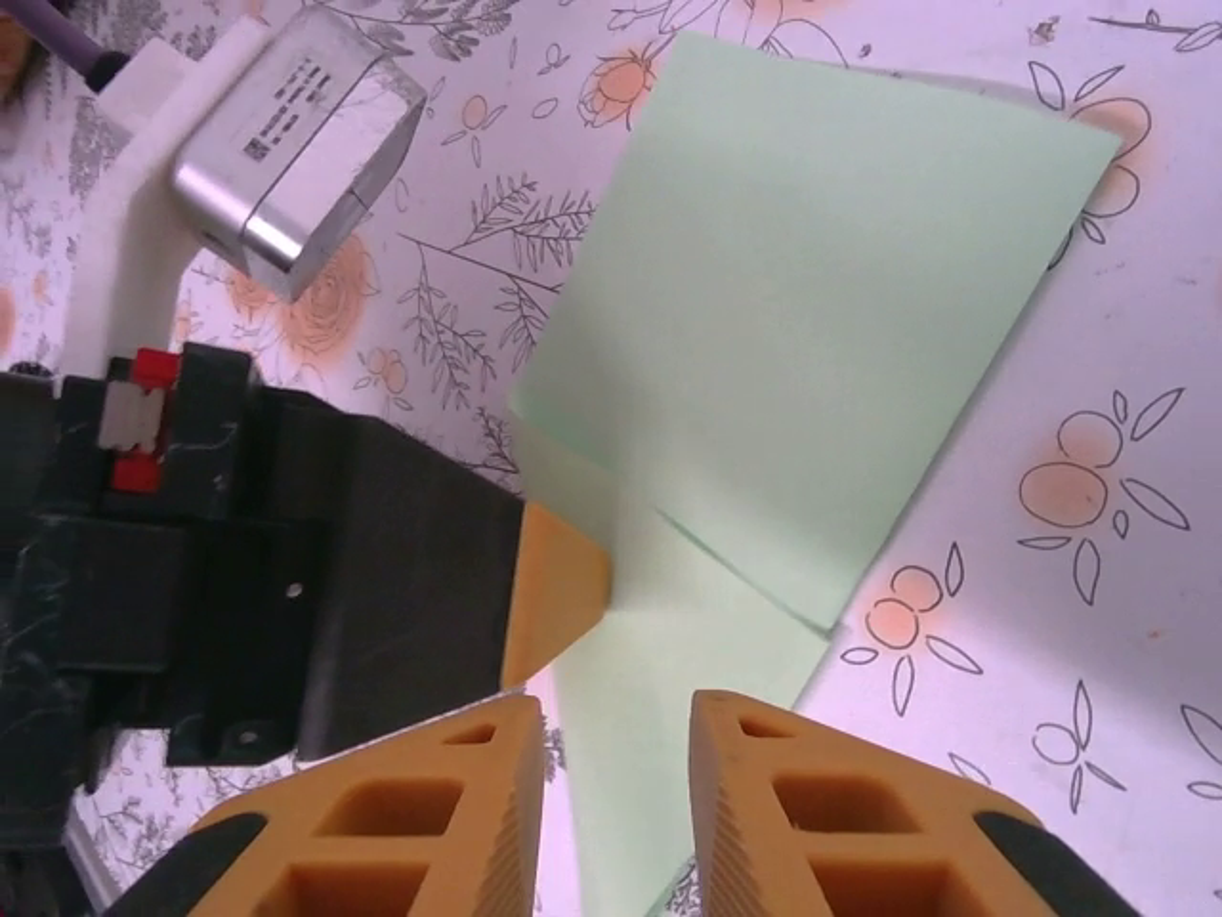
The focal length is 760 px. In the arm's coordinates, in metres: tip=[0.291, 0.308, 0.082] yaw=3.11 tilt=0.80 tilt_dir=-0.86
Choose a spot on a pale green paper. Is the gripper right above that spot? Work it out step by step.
Pale green paper: pixel (821, 243)
Spot straight below the gripper: (810, 655)
Error right in the picture ~ 0.005 m
Error up in the picture ~ 0.082 m
Picture right, in the arm's axes = (cos(yaw), sin(yaw)) = (cos(3.11), sin(3.11)) = (-1.000, 0.032)
Picture up, in the arm's axes = (-sin(yaw), cos(yaw)) = (-0.032, -1.000)
Move = error right * picture right + error up * picture up = 0.005 * (-1.000, 0.032) + 0.082 * (-0.032, -1.000) = (-0.008, -0.082) m
Target = tip + move = (0.291, 0.308) + (-0.008, -0.082) = (0.283, 0.226) m
Distance to move = sqrt((-0.008)**2 + (-0.082)**2) = 0.082 m
Lined up (within 0.02 m)? 0.082 >= 0.02, so no
